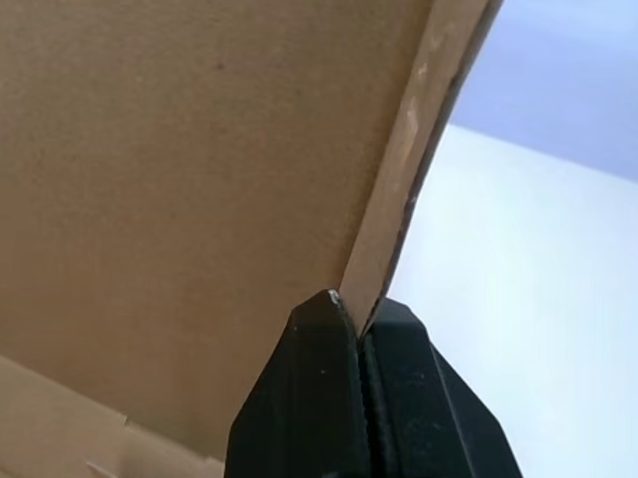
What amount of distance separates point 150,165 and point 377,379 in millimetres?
77

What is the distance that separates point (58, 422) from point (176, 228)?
0.125 metres

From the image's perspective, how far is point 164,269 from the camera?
140mm

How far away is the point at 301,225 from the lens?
0.113 metres

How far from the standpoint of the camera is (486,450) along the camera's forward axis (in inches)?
2.47

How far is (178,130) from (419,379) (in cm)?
7.3

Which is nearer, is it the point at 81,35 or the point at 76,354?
the point at 81,35

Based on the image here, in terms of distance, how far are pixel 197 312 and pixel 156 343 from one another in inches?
1.13

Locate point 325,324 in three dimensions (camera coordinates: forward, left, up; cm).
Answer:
(7.6, -0.1, -1.2)

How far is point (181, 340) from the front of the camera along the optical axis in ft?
0.513

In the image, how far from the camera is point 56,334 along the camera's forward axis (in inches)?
7.36

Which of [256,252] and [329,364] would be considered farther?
[256,252]

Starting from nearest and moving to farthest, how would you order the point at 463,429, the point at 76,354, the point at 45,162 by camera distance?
1. the point at 463,429
2. the point at 45,162
3. the point at 76,354

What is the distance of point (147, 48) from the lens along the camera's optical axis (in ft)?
0.350

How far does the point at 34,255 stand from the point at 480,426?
142 millimetres

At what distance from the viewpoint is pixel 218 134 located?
4.34 inches

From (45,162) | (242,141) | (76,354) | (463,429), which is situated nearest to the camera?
(463,429)

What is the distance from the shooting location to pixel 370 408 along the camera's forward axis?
0.220 ft

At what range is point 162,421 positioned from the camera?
0.634ft

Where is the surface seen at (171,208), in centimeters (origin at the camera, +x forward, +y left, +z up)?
(12.6, 3.4, 0.7)

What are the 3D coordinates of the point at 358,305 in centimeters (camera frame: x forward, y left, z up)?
(8.1, -0.6, -1.0)

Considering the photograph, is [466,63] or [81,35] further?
[81,35]

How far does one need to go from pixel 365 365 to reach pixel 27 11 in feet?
0.332
